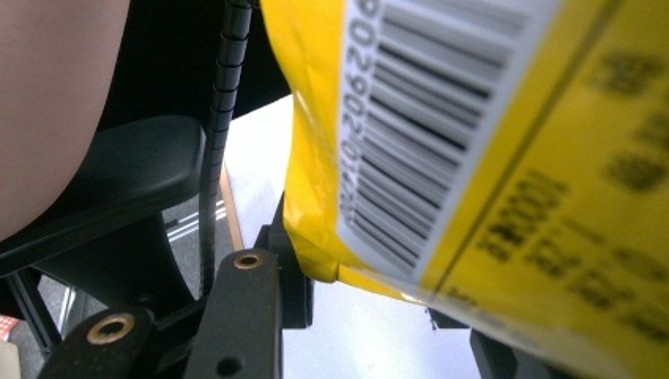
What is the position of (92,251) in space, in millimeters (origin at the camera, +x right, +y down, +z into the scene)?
(-168, 44, 236)

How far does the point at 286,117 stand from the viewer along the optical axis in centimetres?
32.0

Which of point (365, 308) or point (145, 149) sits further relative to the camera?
point (145, 149)

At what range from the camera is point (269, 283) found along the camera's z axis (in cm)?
7.0

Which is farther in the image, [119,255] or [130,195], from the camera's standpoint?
[119,255]

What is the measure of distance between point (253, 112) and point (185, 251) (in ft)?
2.951

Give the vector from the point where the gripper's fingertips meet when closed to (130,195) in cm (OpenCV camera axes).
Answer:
(-12.9, -0.3, 8.8)

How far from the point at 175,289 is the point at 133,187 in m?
0.142

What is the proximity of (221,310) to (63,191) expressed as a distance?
203 millimetres

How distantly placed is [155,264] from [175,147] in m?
0.110

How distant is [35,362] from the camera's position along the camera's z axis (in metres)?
0.982

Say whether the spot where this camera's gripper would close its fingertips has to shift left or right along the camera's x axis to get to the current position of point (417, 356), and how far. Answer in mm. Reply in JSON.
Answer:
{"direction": "right", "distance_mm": 32}

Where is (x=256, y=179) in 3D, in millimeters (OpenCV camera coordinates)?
(-63, -8, 281)

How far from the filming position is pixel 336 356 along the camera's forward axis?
0.177 metres

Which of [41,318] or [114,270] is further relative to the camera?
[41,318]

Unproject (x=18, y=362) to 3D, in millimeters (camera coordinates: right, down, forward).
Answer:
(-927, 509, 1005)

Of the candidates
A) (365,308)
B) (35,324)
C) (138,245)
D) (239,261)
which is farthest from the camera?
(35,324)

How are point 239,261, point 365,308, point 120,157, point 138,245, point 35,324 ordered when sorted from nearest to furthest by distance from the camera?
point 239,261
point 365,308
point 120,157
point 138,245
point 35,324

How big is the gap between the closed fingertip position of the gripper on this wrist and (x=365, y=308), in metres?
0.098

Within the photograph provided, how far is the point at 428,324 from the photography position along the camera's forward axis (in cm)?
17.5

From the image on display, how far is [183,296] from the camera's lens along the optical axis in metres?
0.320

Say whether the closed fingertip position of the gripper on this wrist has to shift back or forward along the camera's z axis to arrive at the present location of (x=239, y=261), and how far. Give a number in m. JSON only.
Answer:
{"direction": "back", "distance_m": 0.035}

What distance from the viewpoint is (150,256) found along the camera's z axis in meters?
0.269

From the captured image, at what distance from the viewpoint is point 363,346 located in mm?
177

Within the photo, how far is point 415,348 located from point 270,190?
155mm

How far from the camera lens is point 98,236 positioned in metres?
0.209

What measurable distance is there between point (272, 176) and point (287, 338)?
13.0 centimetres
